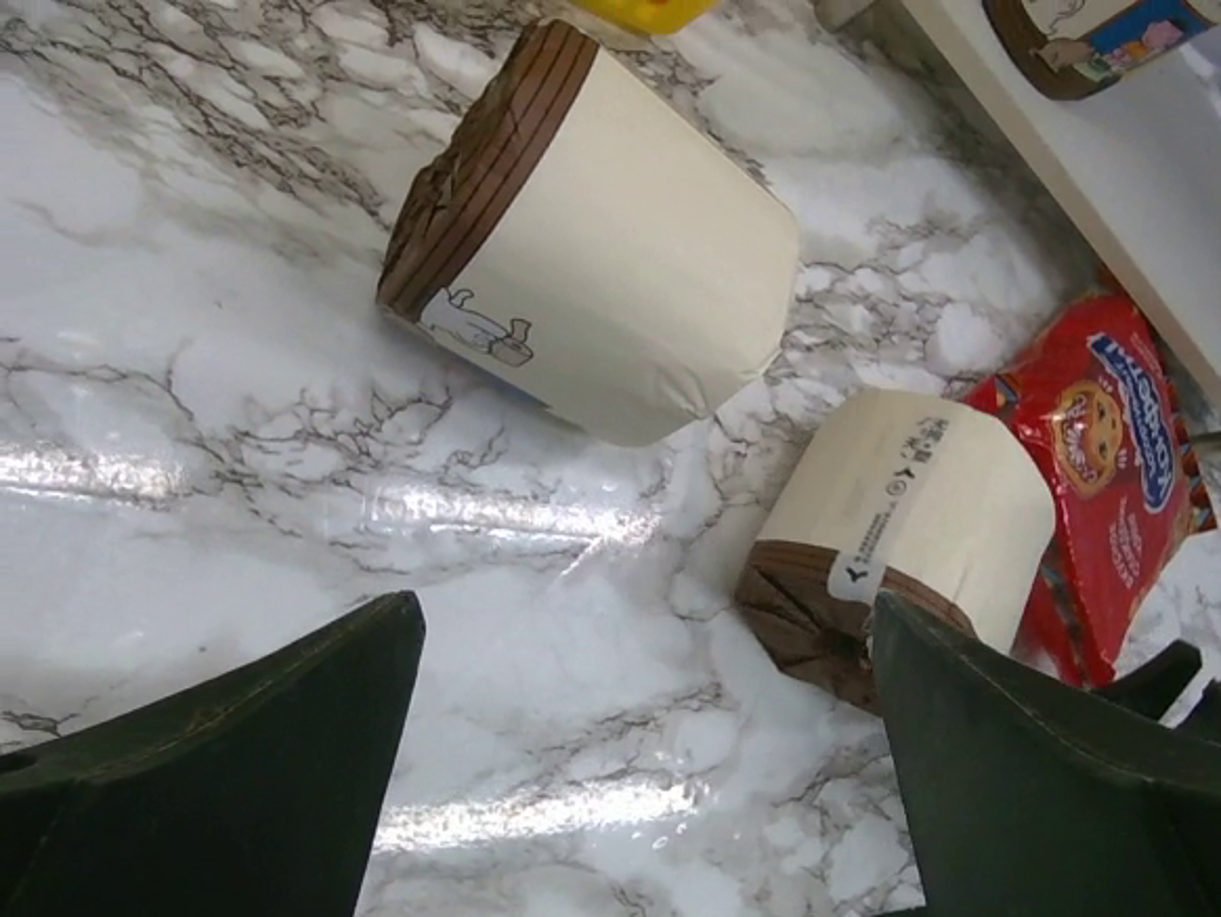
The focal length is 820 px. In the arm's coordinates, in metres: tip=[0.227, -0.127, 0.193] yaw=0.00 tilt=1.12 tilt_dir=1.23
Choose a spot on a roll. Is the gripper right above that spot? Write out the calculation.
Roll: at (915, 498)
Going straight down, the gripper lands at: (374, 622)
Gap right in the picture ≈ 0.186 m
Gap up in the picture ≈ 0.050 m
Picture right, in the arm's axes = (cos(yaw), sin(yaw)) = (cos(0.00), sin(0.00)) = (1.000, 0.000)
Picture up, in the arm's axes = (-sin(yaw), cos(yaw)) = (0.000, 1.000)
Move = gap right · picture right + gap up · picture up = 0.186 · (1.000, 0.000) + 0.050 · (0.000, 1.000) = (0.186, 0.050) m
Target = tip + move = (0.227, -0.127) + (0.186, 0.050) = (0.413, -0.077) m
Length of the move = √(0.186² + 0.050²) = 0.193 m
Lined up (within 0.02 m)? 0.193 ≥ 0.02, so no
